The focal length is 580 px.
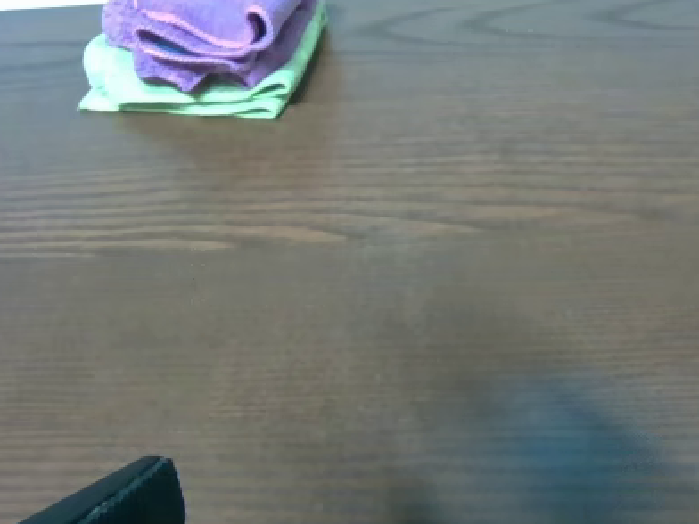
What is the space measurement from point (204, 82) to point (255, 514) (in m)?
0.299

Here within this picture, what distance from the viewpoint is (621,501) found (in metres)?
0.200

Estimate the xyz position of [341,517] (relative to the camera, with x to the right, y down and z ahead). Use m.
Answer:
(-0.003, 0.096, 0.217)

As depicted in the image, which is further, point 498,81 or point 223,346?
point 498,81

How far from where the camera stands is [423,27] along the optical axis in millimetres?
489

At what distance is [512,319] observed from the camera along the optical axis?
0.874 feet

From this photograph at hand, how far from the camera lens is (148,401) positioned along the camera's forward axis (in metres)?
0.268

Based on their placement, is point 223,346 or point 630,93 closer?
point 223,346

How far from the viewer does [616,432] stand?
8.63 inches

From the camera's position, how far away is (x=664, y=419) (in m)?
0.219

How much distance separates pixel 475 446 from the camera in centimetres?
22.6

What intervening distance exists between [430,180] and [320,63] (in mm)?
173

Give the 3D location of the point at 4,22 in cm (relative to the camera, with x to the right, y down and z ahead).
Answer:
(-31.2, -21.9, 59.1)

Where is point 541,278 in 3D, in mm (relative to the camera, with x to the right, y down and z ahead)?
(97, 8, 281)

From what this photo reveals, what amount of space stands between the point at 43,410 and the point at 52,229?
5.07 inches

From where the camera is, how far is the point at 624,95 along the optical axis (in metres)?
0.383

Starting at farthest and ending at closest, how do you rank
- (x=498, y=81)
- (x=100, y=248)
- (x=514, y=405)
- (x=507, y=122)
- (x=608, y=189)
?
(x=498, y=81), (x=507, y=122), (x=100, y=248), (x=608, y=189), (x=514, y=405)

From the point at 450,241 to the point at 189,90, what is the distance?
0.706 ft

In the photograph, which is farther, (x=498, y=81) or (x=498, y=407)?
(x=498, y=81)

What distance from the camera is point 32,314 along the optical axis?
1.039 feet

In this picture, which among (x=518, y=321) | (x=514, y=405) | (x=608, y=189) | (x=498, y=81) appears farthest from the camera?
(x=498, y=81)

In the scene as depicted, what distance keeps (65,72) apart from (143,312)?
0.294 m

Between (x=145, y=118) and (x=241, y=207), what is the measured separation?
0.137 m
